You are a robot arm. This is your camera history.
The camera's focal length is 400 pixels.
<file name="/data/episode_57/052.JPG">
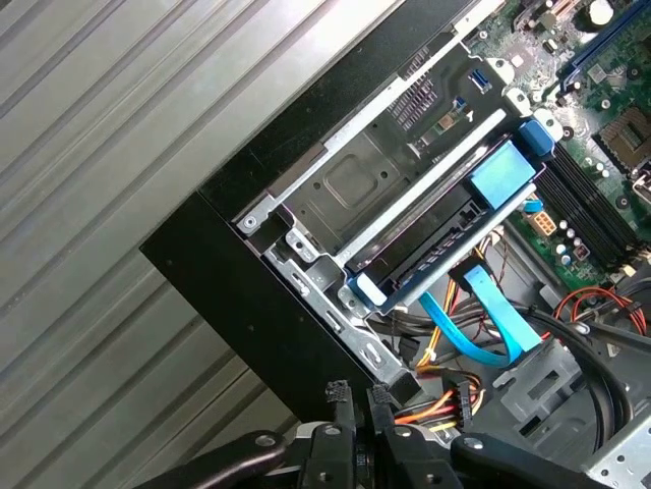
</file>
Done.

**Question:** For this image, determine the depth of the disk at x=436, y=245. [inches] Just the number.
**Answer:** 7.5

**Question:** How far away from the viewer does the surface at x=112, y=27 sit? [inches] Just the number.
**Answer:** 13.0

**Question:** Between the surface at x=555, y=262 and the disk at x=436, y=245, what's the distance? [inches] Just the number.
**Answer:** 7.8

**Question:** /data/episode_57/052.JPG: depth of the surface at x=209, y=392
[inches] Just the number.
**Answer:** 13.6

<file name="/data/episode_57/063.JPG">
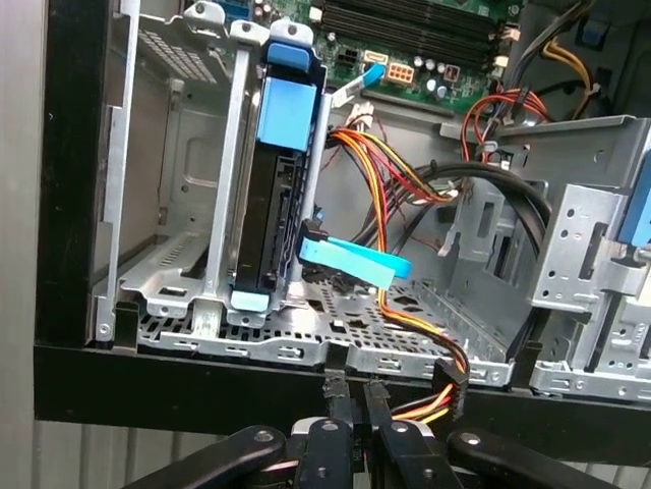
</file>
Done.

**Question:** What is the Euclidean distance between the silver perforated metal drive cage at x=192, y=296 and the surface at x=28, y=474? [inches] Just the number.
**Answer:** 12.5

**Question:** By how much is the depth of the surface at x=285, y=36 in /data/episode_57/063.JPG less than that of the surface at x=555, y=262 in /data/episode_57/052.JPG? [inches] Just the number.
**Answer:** 6.7

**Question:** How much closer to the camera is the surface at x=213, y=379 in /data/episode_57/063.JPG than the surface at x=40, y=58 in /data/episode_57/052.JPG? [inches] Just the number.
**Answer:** 6.2

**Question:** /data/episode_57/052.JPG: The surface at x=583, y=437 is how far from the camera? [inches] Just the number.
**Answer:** 9.5

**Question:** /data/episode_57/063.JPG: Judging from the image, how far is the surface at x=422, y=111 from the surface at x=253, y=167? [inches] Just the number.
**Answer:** 7.9

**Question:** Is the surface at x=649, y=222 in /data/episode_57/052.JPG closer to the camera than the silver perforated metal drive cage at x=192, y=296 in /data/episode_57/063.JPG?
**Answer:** No

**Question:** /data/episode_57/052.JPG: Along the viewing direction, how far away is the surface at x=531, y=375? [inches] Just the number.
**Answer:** 11.5

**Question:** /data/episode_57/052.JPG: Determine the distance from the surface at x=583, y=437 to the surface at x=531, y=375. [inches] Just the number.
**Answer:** 2.2

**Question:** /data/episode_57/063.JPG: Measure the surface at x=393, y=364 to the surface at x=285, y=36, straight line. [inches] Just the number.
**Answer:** 5.9

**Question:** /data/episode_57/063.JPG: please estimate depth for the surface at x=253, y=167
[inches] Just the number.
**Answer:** 6.9

